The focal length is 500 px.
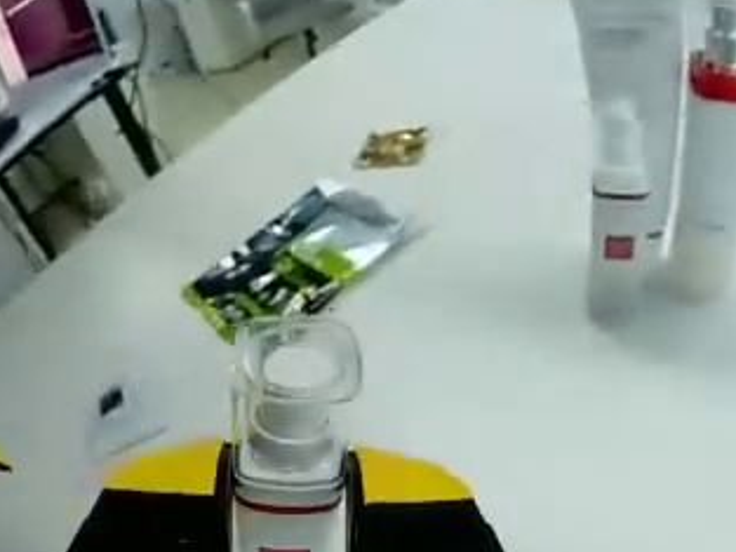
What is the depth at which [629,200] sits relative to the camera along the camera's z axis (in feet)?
0.653

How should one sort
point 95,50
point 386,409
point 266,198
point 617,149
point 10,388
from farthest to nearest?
point 95,50 → point 266,198 → point 10,388 → point 386,409 → point 617,149

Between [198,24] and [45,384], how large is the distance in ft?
11.134

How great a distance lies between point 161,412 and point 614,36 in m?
0.316

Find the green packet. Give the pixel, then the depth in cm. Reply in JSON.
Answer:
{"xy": [290, 261], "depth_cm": 35.4}

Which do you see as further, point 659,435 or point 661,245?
point 661,245

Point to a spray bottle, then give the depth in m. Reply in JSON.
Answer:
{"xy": [290, 452], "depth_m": 0.102}

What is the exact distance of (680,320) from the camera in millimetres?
234

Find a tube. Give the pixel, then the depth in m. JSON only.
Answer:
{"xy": [631, 27], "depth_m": 0.174}

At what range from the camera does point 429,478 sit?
0.308 ft

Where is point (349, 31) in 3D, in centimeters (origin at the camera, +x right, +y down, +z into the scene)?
(-6.6, -125.8, 235.8)

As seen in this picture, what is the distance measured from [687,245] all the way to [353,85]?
0.466m

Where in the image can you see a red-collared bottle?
[718, 158]

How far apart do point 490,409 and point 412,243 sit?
0.140 metres

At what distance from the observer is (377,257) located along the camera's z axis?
0.336 m

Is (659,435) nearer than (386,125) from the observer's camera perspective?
Yes

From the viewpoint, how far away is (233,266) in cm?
36.9

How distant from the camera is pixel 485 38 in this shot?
1.982 feet

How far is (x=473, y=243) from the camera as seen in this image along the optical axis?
325 mm

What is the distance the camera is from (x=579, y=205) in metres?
0.322

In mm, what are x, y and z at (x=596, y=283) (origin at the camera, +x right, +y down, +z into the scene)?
(120, 6, 242)
